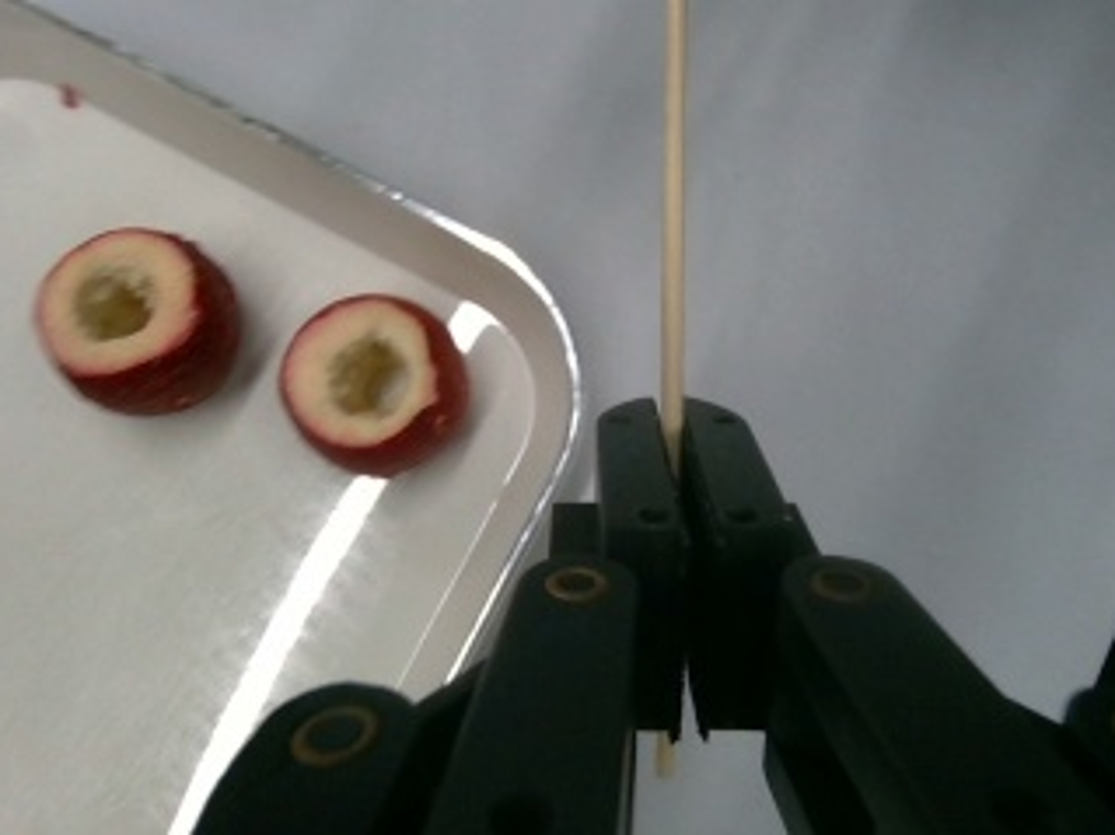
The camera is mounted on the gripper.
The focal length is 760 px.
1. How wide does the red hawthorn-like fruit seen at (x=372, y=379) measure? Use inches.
1.1 inches
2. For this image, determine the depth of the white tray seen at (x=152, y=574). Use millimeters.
137 millimeters
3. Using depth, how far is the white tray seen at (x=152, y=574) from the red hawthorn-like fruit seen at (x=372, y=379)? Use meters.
0.057 meters
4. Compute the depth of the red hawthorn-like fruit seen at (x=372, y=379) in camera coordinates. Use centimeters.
12.6 centimeters
